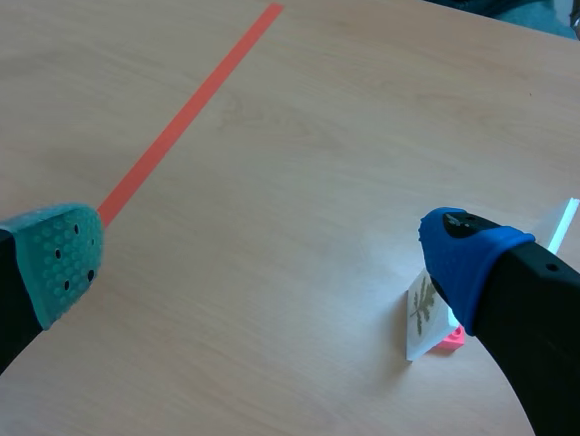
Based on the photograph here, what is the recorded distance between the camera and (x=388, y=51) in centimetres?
47.5

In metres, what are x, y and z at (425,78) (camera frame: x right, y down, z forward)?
(0.160, -0.164, 0.452)

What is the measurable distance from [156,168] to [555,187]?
39.5 centimetres

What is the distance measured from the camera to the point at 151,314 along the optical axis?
12.34 inches

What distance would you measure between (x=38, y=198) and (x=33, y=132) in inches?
3.45

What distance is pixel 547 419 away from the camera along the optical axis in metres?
0.074

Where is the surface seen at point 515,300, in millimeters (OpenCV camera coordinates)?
(48, 18, 82)

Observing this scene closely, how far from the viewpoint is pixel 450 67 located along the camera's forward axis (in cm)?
46.2

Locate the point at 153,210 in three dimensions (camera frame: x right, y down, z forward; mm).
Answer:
(-126, -7, 361)

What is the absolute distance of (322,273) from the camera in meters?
0.332

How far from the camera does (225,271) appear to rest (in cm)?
33.2

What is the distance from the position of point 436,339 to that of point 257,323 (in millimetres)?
137

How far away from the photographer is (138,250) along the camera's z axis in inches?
13.43

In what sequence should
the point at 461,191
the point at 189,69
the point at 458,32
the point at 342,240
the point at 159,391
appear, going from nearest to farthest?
1. the point at 159,391
2. the point at 342,240
3. the point at 461,191
4. the point at 189,69
5. the point at 458,32

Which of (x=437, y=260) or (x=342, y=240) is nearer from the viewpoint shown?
(x=437, y=260)

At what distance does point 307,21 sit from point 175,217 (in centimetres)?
32.2

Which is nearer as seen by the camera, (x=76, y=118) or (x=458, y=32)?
(x=76, y=118)

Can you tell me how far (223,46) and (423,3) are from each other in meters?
0.285

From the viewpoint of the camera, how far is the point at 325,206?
364 mm

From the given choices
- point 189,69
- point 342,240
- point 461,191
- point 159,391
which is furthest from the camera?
point 189,69

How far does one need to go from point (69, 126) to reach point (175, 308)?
239mm

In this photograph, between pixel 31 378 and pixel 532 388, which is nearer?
pixel 532 388

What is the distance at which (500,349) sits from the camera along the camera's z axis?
8.8 cm
